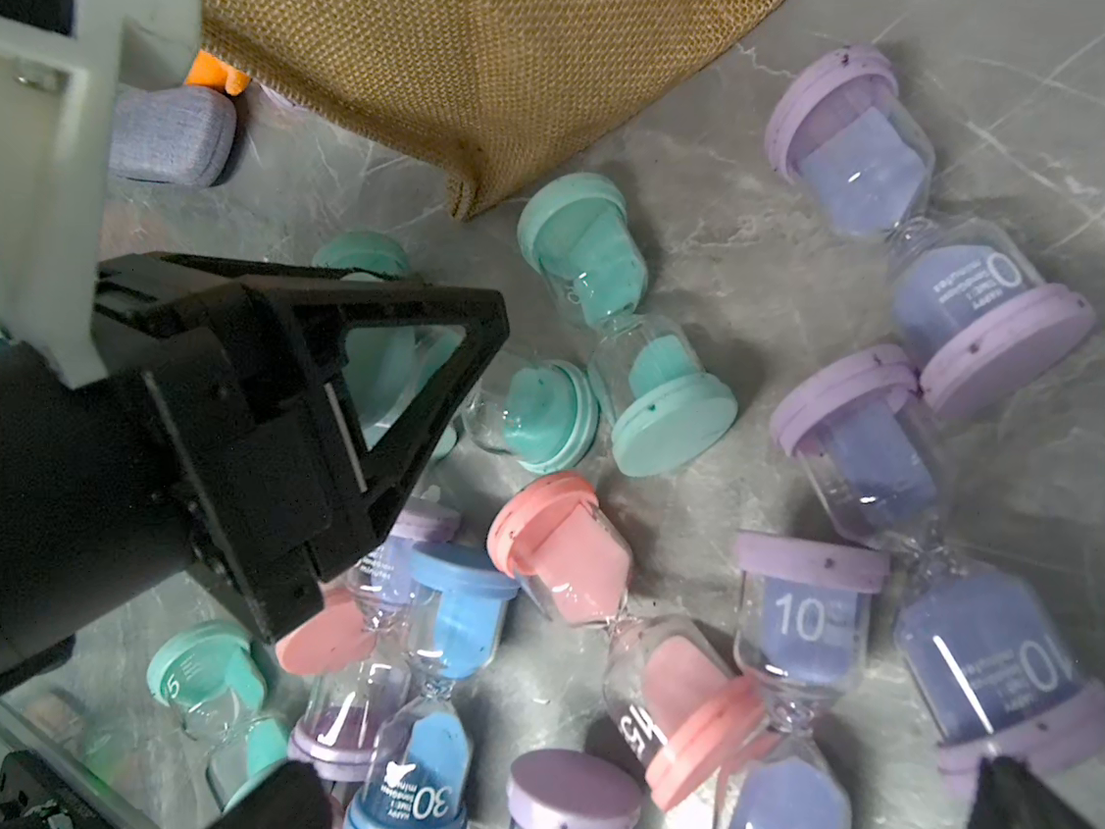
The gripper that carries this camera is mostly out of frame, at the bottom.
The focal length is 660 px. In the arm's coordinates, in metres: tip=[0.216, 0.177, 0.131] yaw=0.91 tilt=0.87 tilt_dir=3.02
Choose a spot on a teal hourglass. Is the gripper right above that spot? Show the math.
Teal hourglass: at (540, 411)
Spot straight below the gripper: (834, 706)
Error right in the picture ≈ -0.101 m
Error up in the picture ≈ 0.091 m
Picture right, in the arm's axes = (cos(yaw), sin(yaw)) = (cos(0.91), sin(0.91)) = (0.614, 0.790)
Picture up, in the arm's axes = (-sin(yaw), cos(yaw)) = (-0.790, 0.614)
Move = error right · picture right + error up · picture up = -0.101 · (0.614, 0.790) + 0.091 · (-0.790, 0.614) = (-0.134, -0.024) m
Target = tip + move = (0.216, 0.177) + (-0.134, -0.024) = (0.082, 0.153) m
Distance to move = √((-0.134)² + (-0.024)²) = 0.136 m
Lined up (within 0.02 m)? 0.136 ≥ 0.02, so no
